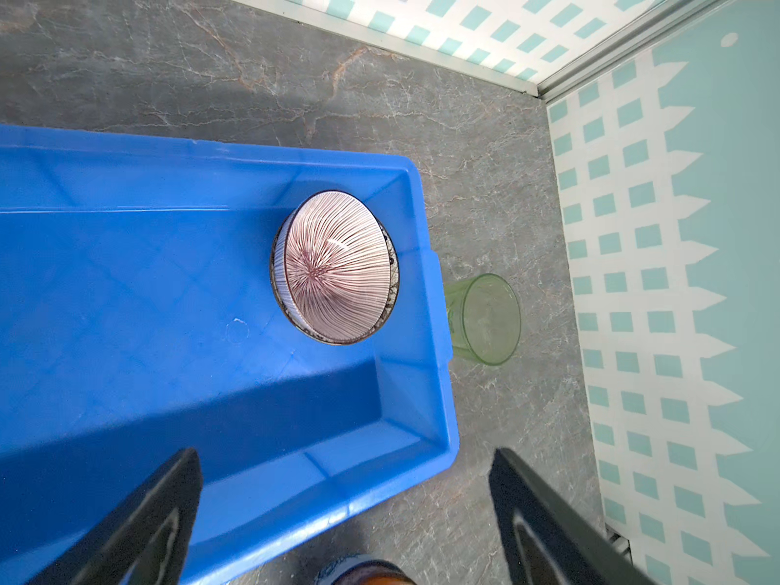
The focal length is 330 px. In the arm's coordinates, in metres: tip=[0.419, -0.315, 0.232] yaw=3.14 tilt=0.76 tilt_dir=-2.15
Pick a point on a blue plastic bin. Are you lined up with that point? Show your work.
Blue plastic bin: pixel (85, 338)
Where the gripper would land if lowered vertically: (225, 381)
Offset right in the image: about -0.100 m
Offset up in the image: about 0.035 m
Image right, in the arm's axes = (cos(yaw), sin(yaw)) = (cos(3.14), sin(3.14)) = (-1.000, 0.002)
Image up, in the arm's axes = (-sin(yaw), cos(yaw)) = (-0.002, -1.000)
Move = offset right * image right + offset up * image up = -0.100 * (-1.000, 0.002) + 0.035 * (-0.002, -1.000) = (0.100, -0.035) m
Target = tip + move = (0.419, -0.315) + (0.100, -0.035) = (0.519, -0.350) m
Distance to move = sqrt(0.100^2 + (-0.035)^2) = 0.106 m
Lined up (within 0.02 m)? 0.106 >= 0.02, so no
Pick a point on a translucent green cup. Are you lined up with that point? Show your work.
Translucent green cup: pixel (484, 320)
Where the gripper would land if lowered vertically: (225, 381)
Offset right in the image: about 0.218 m
Offset up in the image: about 0.048 m
Image right, in the arm's axes = (cos(yaw), sin(yaw)) = (cos(3.14), sin(3.14)) = (-1.000, 0.002)
Image up, in the arm's axes = (-sin(yaw), cos(yaw)) = (-0.002, -1.000)
Move = offset right * image right + offset up * image up = 0.218 * (-1.000, 0.002) + 0.048 * (-0.002, -1.000) = (-0.218, -0.048) m
Target = tip + move = (0.419, -0.315) + (-0.218, -0.048) = (0.201, -0.363) m
Distance to move = sqrt((-0.218)^2 + (-0.048)^2) = 0.223 m
Lined up (within 0.02 m)? 0.223 >= 0.02, so no
